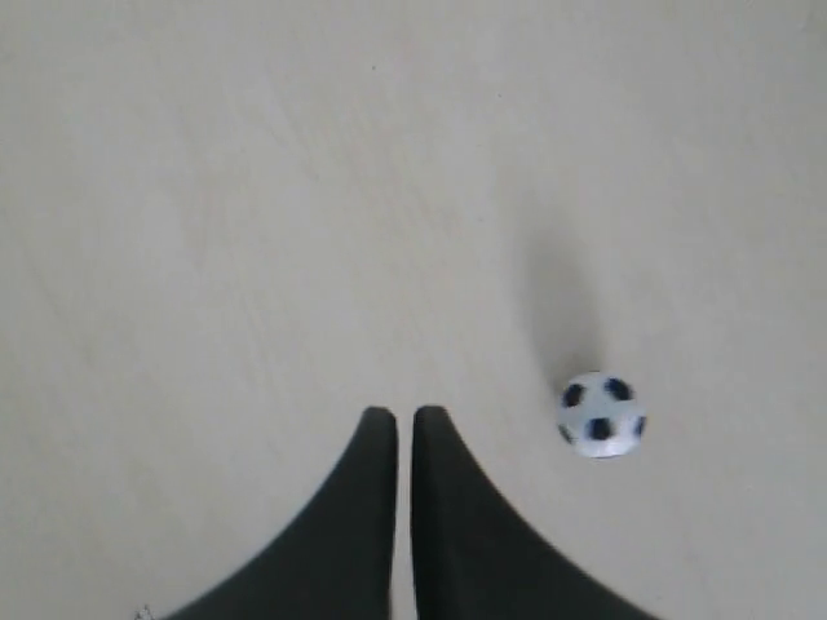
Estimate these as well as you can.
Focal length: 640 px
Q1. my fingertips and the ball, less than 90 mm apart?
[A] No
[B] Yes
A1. [A]

